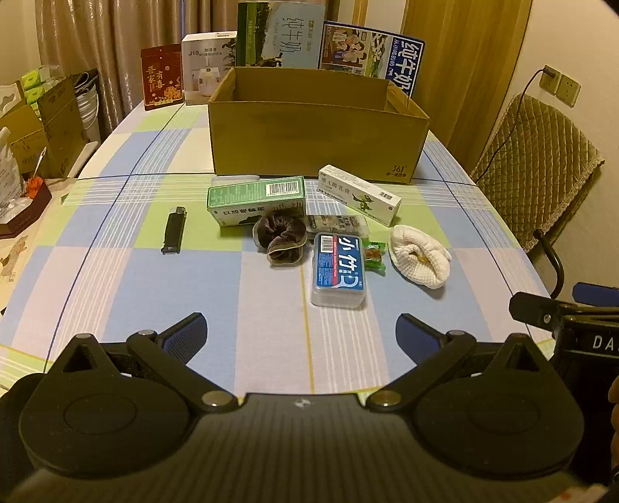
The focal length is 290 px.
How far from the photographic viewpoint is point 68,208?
0.363m

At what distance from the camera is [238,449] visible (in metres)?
0.044

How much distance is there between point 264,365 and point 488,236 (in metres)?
0.392

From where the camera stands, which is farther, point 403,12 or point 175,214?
point 403,12

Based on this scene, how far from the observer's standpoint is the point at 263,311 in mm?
288

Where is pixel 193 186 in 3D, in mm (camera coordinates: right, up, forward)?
(-168, 92, 420)

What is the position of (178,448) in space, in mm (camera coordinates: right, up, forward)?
(-24, -39, 42)

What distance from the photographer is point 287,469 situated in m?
0.040

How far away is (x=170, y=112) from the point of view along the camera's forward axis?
23.77 inches

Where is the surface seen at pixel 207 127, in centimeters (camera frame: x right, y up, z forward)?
(-20.2, 25.1, 55.5)

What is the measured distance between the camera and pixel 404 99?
1.495 feet

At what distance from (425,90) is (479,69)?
0.795 ft

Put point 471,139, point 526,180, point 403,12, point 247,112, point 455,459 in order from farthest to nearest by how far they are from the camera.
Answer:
point 471,139 > point 526,180 > point 403,12 > point 247,112 > point 455,459

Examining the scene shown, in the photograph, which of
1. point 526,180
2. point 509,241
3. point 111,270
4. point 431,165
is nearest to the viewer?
point 111,270

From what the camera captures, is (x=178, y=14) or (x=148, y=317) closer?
(x=148, y=317)

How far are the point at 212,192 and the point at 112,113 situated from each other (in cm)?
158.6

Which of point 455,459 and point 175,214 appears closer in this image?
point 455,459

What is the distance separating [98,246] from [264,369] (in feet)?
0.898

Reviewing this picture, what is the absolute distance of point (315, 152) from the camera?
418mm

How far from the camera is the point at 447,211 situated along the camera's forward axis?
0.435 meters

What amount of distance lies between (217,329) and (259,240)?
112 mm

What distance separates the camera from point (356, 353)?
0.864 feet

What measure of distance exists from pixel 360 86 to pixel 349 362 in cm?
51.7
